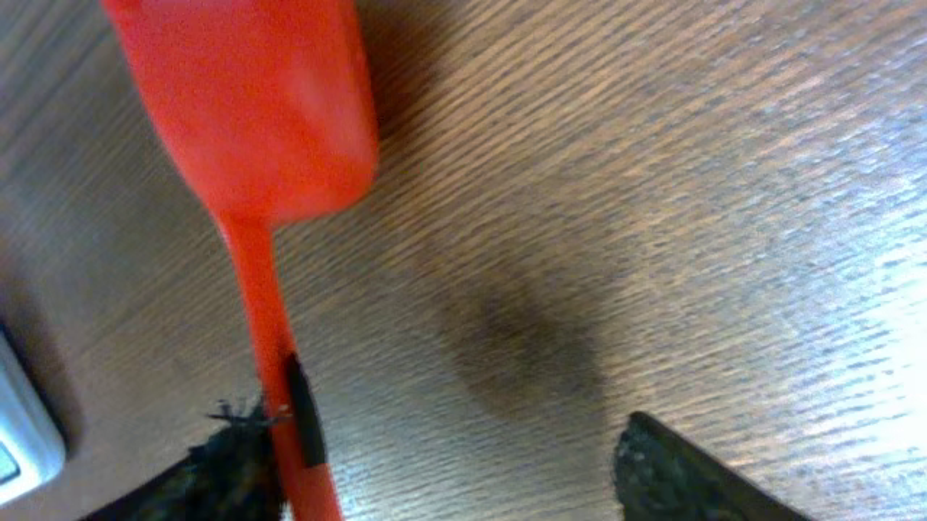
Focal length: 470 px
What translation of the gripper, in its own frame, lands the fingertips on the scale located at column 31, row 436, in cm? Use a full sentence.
The hand-frame displacement from the fingertips to the scale is 16.2 centimetres to the left, 6.3 centimetres down and 5.9 centimetres forward.
